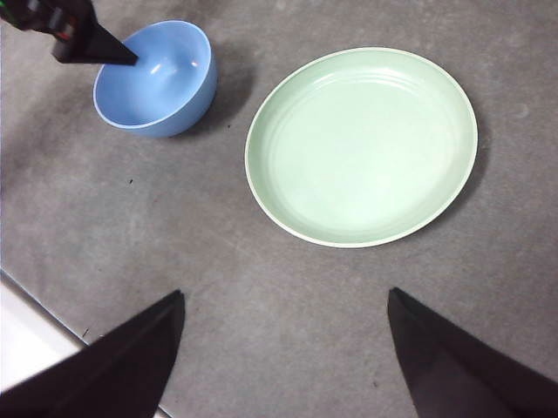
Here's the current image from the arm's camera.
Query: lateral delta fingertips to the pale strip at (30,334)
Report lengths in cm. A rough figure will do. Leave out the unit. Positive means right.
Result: -25
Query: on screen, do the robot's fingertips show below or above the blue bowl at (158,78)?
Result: Below.
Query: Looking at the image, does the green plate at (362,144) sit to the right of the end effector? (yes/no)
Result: Yes.
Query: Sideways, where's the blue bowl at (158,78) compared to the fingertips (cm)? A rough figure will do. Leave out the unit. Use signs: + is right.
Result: -15
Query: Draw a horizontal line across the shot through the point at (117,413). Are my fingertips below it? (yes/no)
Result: No.
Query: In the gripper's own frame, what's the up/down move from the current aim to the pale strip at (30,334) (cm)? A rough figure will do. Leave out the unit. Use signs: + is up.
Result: -18
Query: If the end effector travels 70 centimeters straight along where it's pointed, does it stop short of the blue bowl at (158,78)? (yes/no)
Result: No.
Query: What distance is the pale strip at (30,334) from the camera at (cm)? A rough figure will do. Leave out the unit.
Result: 38
